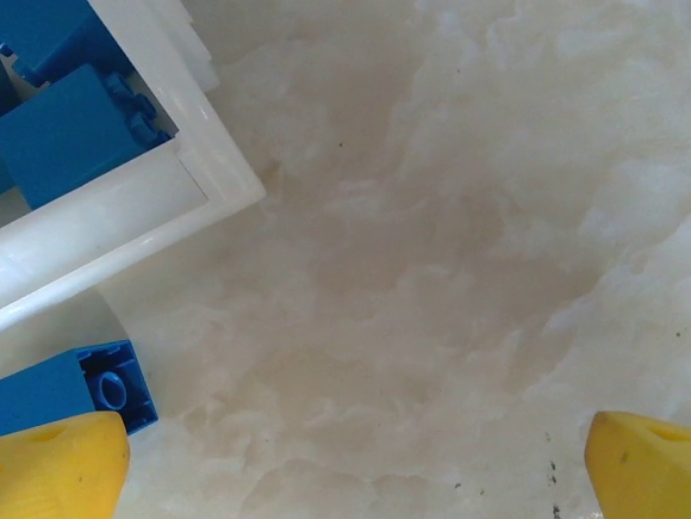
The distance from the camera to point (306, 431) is 0.16 m.
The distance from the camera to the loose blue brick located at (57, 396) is 0.14 m.
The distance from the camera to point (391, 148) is 0.17 m.
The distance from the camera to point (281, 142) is 0.17 m.
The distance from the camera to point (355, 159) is 0.17 m.
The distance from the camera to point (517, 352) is 0.16 m.
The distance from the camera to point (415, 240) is 0.17 m.
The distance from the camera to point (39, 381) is 0.14 m.
